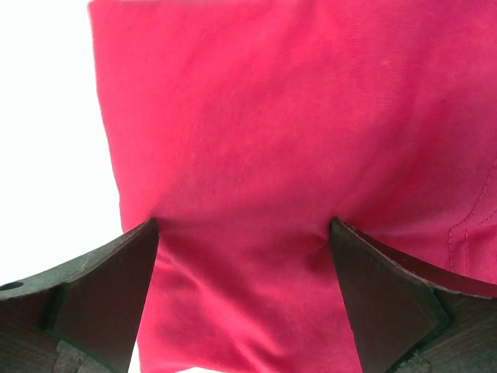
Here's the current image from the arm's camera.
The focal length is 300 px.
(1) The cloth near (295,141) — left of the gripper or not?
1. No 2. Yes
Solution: 1. No
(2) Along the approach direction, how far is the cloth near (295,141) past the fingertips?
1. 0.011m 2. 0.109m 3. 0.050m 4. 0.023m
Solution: 4. 0.023m
